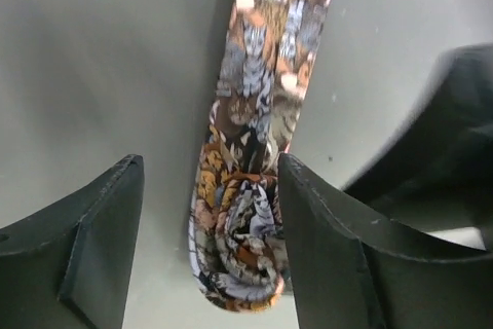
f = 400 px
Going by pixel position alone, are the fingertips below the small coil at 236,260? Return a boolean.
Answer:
false
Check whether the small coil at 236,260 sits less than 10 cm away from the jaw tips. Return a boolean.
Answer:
true
